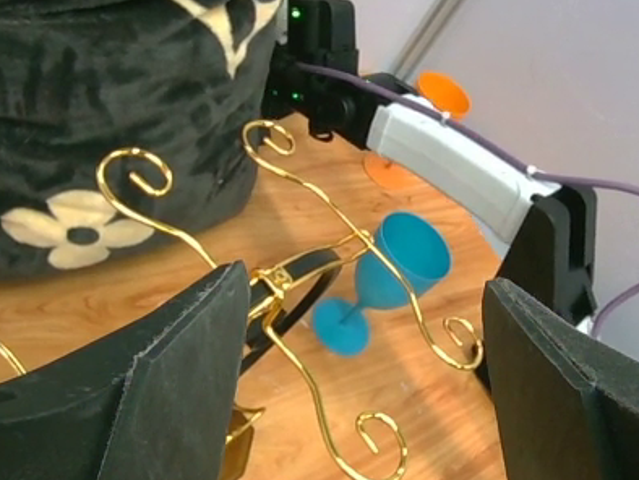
Give the range difference of the spot at (x=505, y=8) relative to the spot at (x=248, y=167). Give it in meters. A rough figure will do. Reply in plain English. -> Roughly 0.28 m.
How far away from the viewer does the spot at (x=151, y=365) sit, in meters? A rough figure will do. Reply in plain English. -> Depth: 0.09 m.
Which is the more faraway one, the spot at (x=453, y=235) or the spot at (x=104, y=98)? Reply in plain English. -> The spot at (x=453, y=235) is deeper.
Give me the range from the camera to the spot at (x=391, y=34). Give it in meters. A rough figure will do. Reply in plain English. -> Approximately 1.05 m.
In this picture, how far from the camera is the spot at (x=385, y=192), in meters? A rough figure will do. Reply in plain English. -> Estimated at 0.92 m.
How distant is the spot at (x=391, y=34) from the spot at (x=453, y=235), in meters? A rough figure will do. Reply in plain English. -> About 0.37 m.
